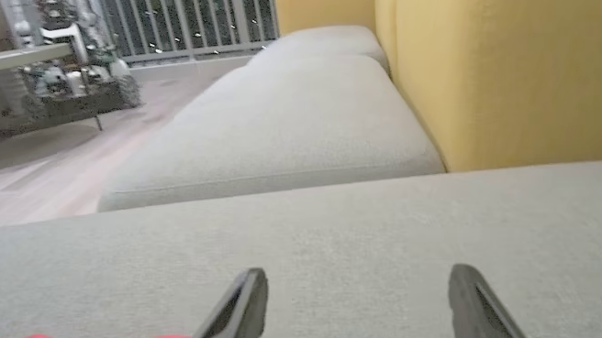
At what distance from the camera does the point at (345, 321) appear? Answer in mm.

Roughly 285 mm.

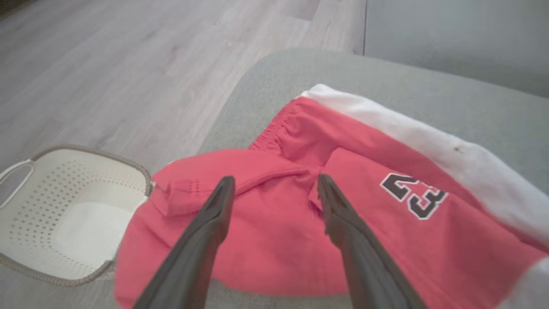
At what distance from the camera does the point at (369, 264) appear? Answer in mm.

Roughly 62 mm.

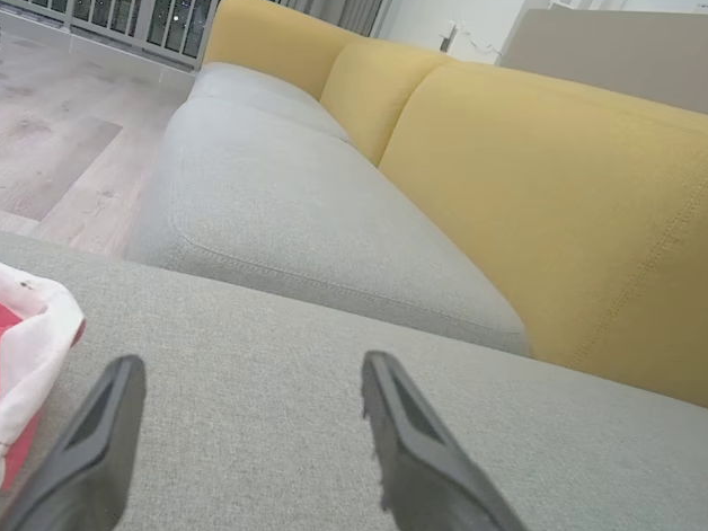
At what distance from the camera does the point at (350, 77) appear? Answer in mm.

Roughly 2508 mm.

